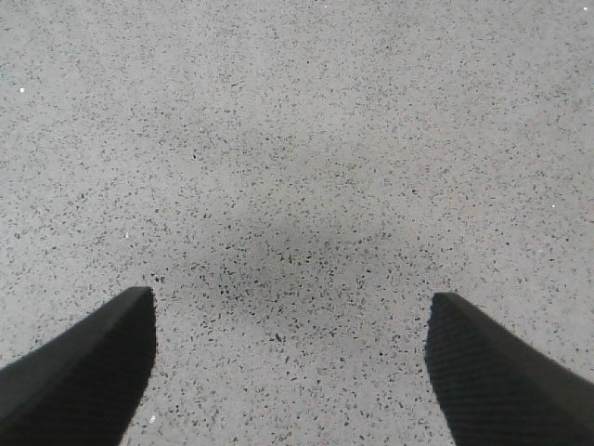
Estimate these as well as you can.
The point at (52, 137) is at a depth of 0.34 m.
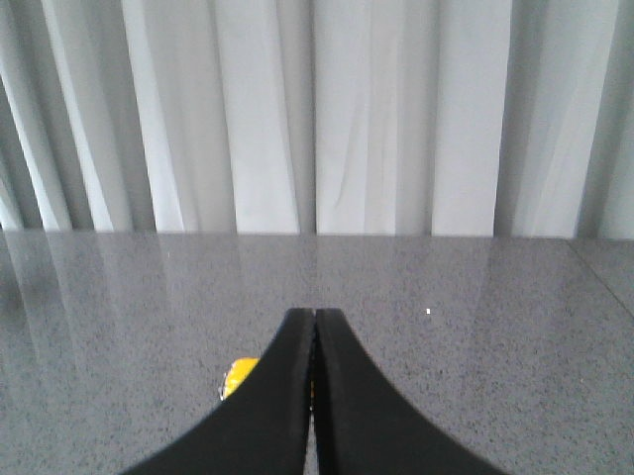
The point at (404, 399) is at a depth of 0.07 m.
